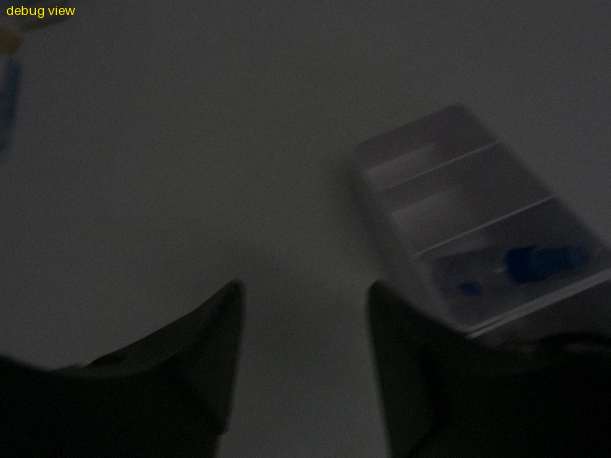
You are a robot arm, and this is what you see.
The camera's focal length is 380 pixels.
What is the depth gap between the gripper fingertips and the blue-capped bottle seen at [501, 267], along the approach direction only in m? Approx. 0.059 meters
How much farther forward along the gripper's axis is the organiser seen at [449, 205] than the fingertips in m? Approx. 0.158 meters
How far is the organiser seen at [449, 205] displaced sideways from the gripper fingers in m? Right 0.127 meters
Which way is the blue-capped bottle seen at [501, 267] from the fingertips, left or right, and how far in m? Right 0.125 meters
